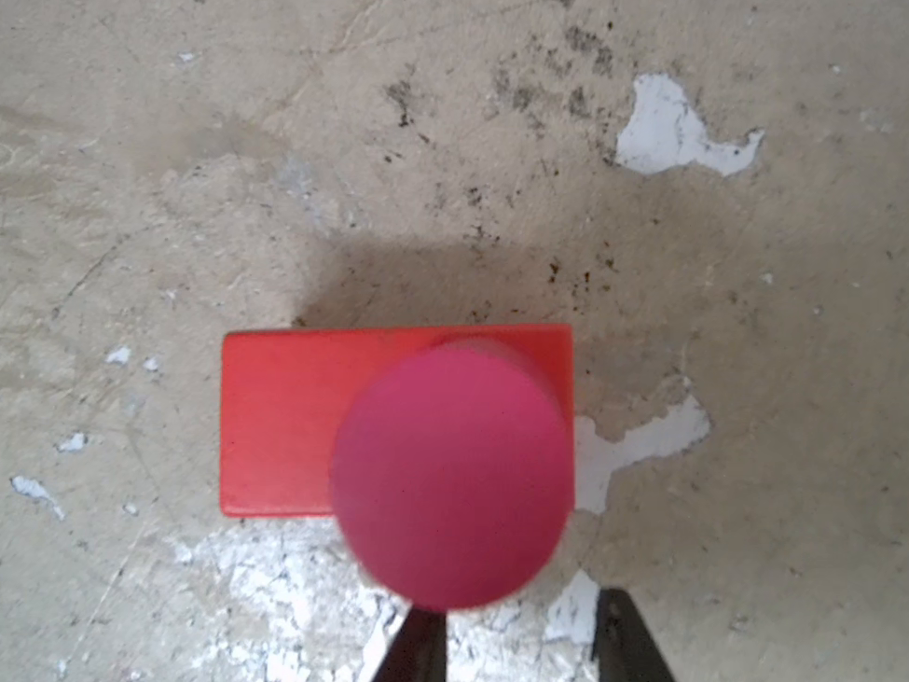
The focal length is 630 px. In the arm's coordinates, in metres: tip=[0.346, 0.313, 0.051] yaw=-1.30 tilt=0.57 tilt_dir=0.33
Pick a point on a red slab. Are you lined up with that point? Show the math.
Red slab: at (282, 432)
Spot straight below the gripper: (517, 544)
Gap right in the picture ≈ -0.038 m
Gap up in the picture ≈ 0.026 m
Picture right, in the arm's axes = (cos(yaw), sin(yaw)) = (cos(-1.30), sin(-1.30)) = (0.267, -0.964)
Picture up, in the arm's axes = (-sin(yaw), cos(yaw)) = (0.964, 0.267)
Move = gap right × picture right + gap up × picture up = -0.038 × (0.267, -0.964) + 0.026 × (0.964, 0.267) = (0.015, 0.044) m
New position = tip + move = (0.346, 0.313) + (0.015, 0.044) = (0.361, 0.357) m
Length of the move = √(0.015² + 0.044²) = 0.046 m
Lined up (within 0.02 m)? 0.046 ≥ 0.02, so no
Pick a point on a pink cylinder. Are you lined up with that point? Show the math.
Pink cylinder: at (452, 481)
Spot straight below the gripper: (517, 544)
Gap right in the picture ≈ -0.006 m
Gap up in the picture ≈ 0.024 m
Picture right, in the arm's axes = (cos(yaw), sin(yaw)) = (cos(-1.30), sin(-1.30)) = (0.267, -0.964)
Picture up, in the arm's axes = (-sin(yaw), cos(yaw)) = (0.964, 0.267)
Move = gap right × picture right + gap up × picture up = -0.006 × (0.267, -0.964) + 0.024 × (0.964, 0.267) = (0.022, 0.012) m
New position = tip + move = (0.346, 0.313) + (0.022, 0.012) = (0.368, 0.325) m
Length of the move = √(0.022² + 0.012²) = 0.025 m
Lined up (within 0.02 m)? 0.025 ≥ 0.02, so no
